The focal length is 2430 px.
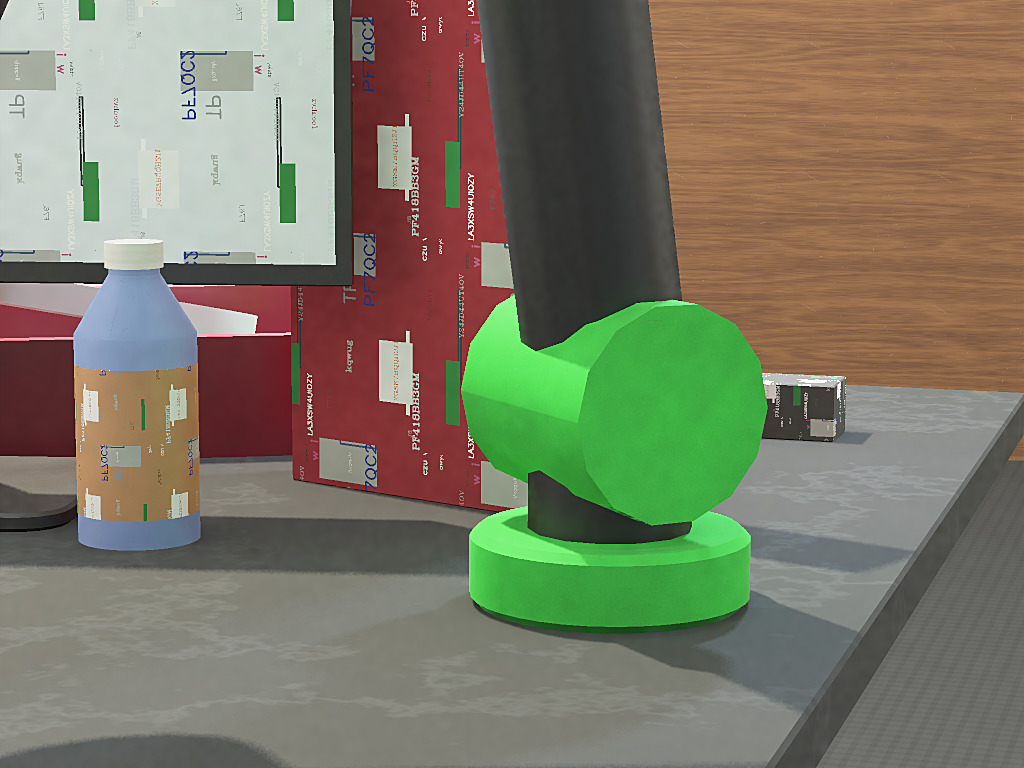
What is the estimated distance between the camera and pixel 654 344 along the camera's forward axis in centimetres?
105.6

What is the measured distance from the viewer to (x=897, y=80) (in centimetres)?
513.3

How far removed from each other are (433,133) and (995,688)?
2.298 m

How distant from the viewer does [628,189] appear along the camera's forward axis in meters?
1.058

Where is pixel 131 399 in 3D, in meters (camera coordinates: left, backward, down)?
(0.191, -1.219, 0.008)

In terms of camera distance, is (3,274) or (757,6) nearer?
(3,274)

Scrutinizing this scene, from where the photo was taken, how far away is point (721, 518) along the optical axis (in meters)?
1.140

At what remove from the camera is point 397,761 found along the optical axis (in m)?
0.881

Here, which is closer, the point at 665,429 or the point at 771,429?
the point at 665,429

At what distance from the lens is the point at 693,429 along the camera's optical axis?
1.072 meters

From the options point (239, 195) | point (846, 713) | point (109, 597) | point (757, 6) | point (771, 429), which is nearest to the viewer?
point (846, 713)

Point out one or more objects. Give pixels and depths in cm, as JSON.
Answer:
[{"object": "bottle", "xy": [136, 408], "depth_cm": 122.0}]

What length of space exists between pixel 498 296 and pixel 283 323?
19.51 inches

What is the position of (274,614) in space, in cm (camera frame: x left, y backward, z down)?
(10.7, -109.9, 10.4)

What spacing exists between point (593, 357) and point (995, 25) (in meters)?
4.229

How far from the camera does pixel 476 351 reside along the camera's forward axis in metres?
1.127

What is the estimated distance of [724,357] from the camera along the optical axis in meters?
1.075

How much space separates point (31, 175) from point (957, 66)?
4.012 meters
